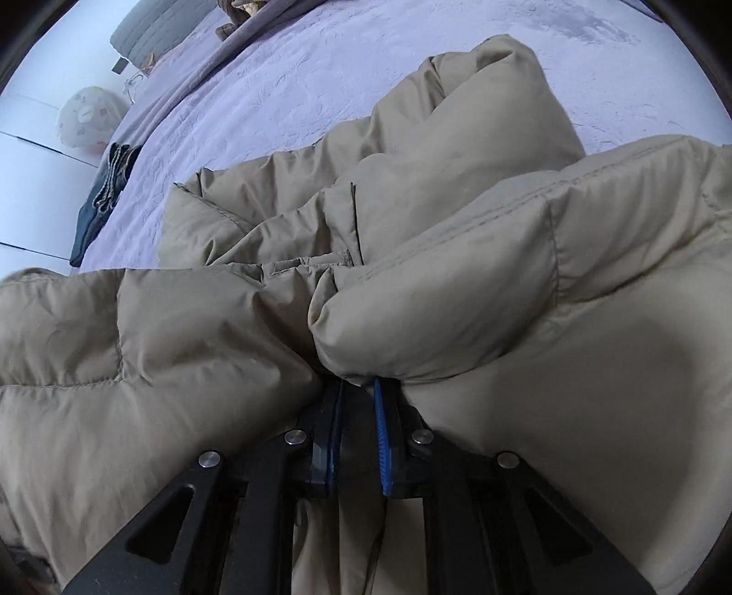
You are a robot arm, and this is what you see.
What depth would a depth sensor at the camera report for the point at 331,199? Give it in mm. 123
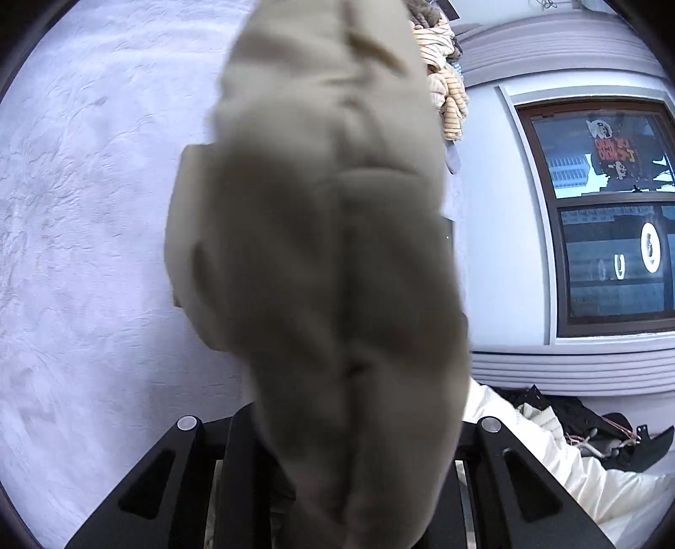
What depth would a depth sensor at the camera report for the point at 536,283? Give it in mm. 914
